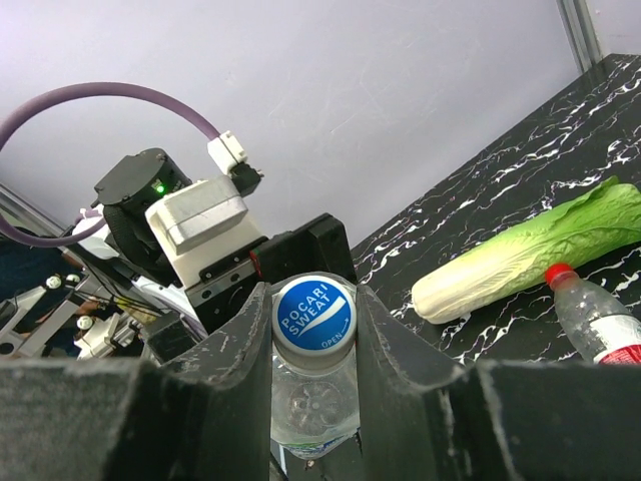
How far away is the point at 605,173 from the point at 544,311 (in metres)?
0.247

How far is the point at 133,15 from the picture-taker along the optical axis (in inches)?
24.77

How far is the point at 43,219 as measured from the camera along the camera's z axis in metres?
0.728

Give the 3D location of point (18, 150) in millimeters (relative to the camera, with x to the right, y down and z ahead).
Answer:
(-542, -166, 687)

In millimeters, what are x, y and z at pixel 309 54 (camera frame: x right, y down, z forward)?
(-26, -340, 698)

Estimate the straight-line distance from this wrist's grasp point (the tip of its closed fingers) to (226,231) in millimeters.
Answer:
105

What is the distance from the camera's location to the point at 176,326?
0.750 ft

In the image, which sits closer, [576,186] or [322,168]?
[576,186]

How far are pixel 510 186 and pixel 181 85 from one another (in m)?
0.601

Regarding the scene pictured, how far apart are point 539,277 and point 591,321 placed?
102 millimetres

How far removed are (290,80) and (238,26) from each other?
122mm

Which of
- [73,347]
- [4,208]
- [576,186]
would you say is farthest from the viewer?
[73,347]

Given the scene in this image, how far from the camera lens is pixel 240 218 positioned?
0.223m

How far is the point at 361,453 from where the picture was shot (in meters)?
0.066

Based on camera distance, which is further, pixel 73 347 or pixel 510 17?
pixel 73 347

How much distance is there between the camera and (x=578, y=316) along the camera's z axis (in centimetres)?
39.9

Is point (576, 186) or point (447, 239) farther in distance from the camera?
point (447, 239)

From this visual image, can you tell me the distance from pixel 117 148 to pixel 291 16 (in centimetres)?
39.2

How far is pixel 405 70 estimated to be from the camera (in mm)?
738

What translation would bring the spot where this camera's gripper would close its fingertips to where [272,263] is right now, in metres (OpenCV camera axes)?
(-0.031, -0.008, 0.099)

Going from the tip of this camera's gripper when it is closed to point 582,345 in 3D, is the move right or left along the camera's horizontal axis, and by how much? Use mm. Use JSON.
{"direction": "right", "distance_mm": 260}

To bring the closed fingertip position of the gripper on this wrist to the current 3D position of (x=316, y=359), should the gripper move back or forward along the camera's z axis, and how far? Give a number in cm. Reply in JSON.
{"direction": "back", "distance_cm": 3.1}

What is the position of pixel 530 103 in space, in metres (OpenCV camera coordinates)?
(0.419, -0.287, 0.791)

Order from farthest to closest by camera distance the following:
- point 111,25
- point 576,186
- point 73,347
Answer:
point 73,347 > point 111,25 > point 576,186

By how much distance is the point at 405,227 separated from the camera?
2.566 ft

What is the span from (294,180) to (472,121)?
1.264 ft

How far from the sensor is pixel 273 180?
31.26 inches
